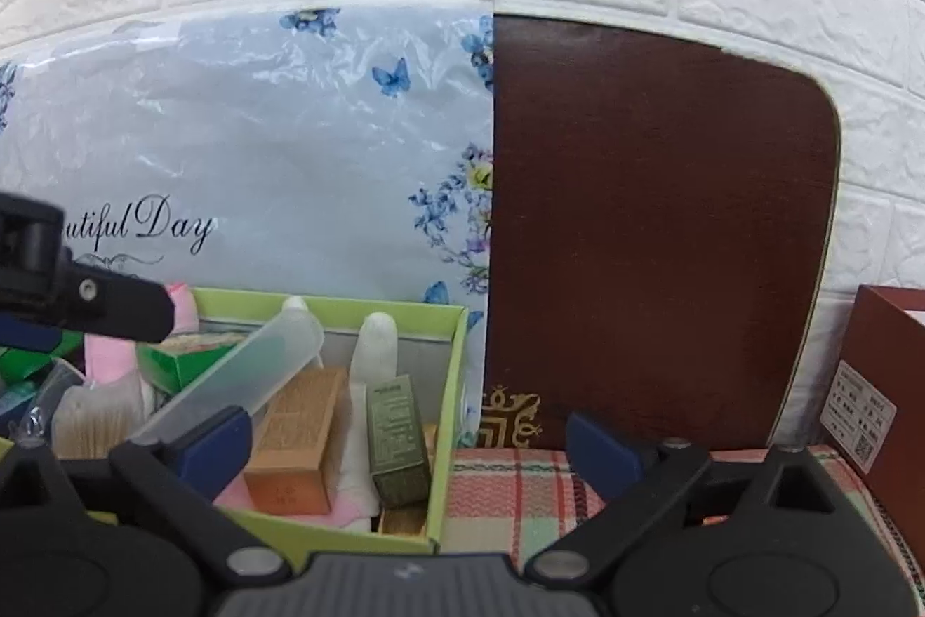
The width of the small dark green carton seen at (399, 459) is 23 millimetres.
